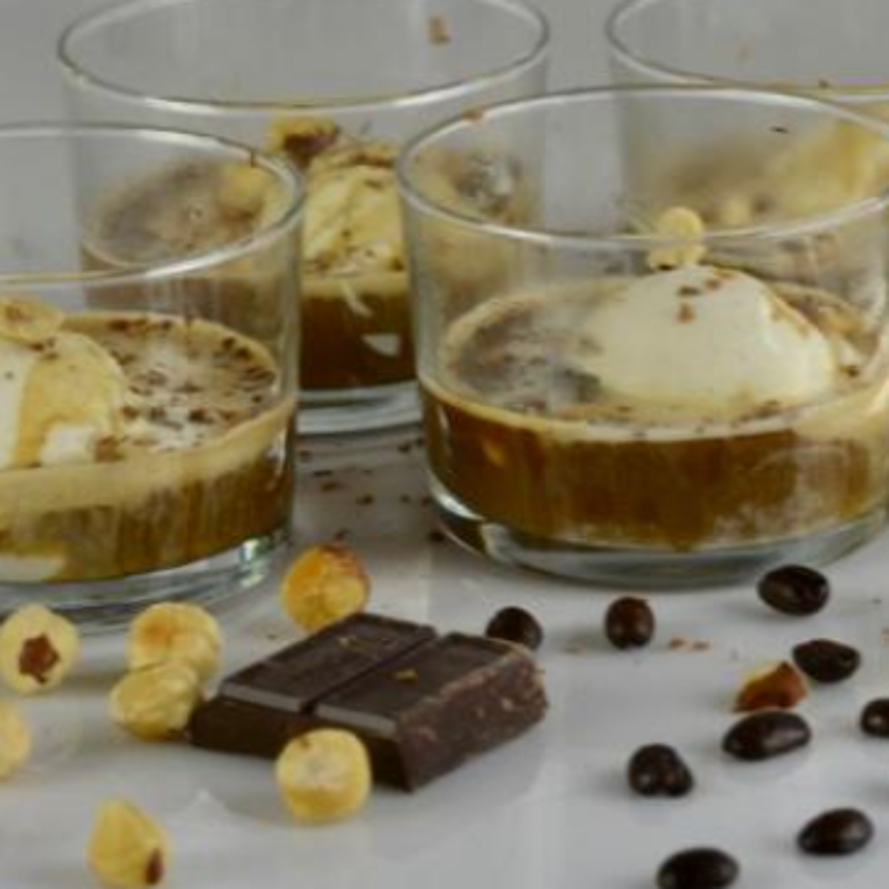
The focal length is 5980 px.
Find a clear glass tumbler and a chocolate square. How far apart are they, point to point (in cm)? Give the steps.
Clear glass tumbler: pixel (658, 330), depth ≈ 96.7 cm
Chocolate square: pixel (300, 683), depth ≈ 91.7 cm
Difference in the image plane ≈ 7.2 cm
Depth difference = 96.7 − 91.7 = 5.0 cm
Total distance = √(difference in the image plane² + depth difference²) = √(7.2² + 5.0²) = 8.8 cm
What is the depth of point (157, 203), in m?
1.014
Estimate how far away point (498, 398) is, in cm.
97.2
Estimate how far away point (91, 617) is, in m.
0.954
